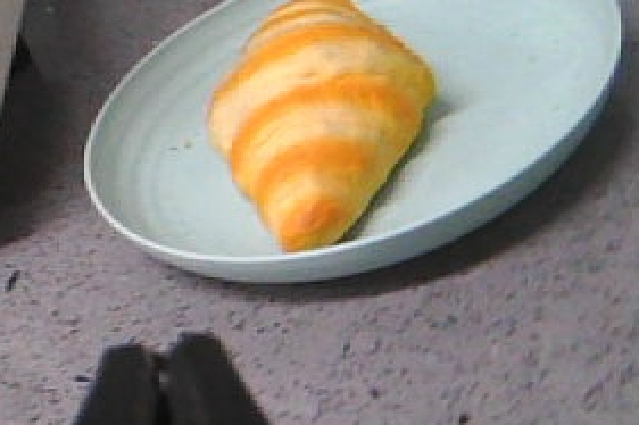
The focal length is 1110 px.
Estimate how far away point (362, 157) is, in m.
0.365
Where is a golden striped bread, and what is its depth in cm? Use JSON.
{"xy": [324, 101], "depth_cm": 37.2}
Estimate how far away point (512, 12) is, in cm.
43.2
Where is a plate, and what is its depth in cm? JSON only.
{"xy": [515, 26], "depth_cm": 42.8}
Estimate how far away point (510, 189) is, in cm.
33.2
